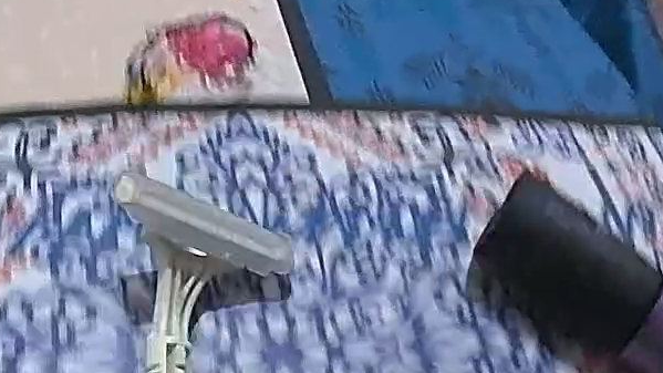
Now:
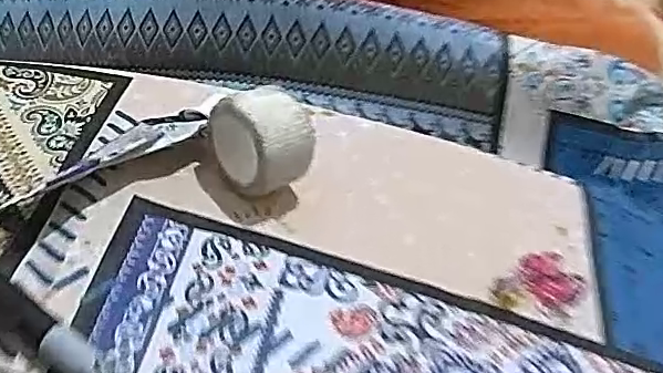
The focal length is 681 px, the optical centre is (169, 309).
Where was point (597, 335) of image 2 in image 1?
[298, 91]
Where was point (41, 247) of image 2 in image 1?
out of view
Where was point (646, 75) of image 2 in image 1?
out of view
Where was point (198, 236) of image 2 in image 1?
out of view
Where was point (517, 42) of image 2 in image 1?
out of view
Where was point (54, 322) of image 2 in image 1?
out of view
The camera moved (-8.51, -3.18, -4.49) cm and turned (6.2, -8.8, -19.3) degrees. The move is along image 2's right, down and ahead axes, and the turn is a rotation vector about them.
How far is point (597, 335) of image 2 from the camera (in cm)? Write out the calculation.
Match in image 1: (298, 91)
Lens distortion: too large to triangulate
Estimated depth ≈ 22.5 cm
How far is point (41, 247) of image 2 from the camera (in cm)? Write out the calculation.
Match in image 1: out of view, so can't triangulate
Estimated depth ≈ 22.6 cm
